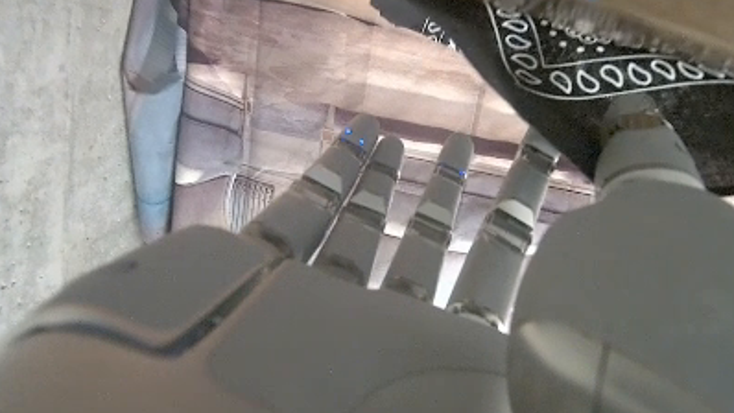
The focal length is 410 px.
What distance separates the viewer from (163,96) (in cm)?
85.1

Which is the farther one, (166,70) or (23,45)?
(166,70)

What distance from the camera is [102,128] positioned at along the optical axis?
2.657 feet

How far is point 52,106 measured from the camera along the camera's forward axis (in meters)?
0.69

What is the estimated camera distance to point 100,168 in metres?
0.83

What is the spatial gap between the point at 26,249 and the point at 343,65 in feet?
1.92

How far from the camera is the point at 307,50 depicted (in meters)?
0.85

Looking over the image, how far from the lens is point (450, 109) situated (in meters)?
0.84

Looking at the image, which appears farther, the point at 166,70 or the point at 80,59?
the point at 166,70

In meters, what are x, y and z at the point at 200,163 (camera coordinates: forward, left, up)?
(0.935, 0.344, 0.086)

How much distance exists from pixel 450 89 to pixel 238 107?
0.45m

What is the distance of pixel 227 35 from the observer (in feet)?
2.86

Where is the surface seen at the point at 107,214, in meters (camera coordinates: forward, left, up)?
(0.893, 0.495, -0.014)

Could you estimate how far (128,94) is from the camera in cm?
83.1

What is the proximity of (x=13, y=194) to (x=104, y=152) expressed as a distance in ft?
0.60

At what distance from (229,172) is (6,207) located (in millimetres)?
370

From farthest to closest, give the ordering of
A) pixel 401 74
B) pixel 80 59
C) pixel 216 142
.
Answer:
pixel 216 142 > pixel 401 74 > pixel 80 59

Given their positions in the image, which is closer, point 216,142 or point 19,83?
point 19,83

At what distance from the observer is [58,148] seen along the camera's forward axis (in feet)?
2.38

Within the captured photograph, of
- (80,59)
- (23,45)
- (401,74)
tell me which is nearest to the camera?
(23,45)

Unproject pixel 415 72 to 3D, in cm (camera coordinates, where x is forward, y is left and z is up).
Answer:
(82.5, -10.5, 25.3)

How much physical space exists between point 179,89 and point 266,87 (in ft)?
0.52

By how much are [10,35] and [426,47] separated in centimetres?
61.7
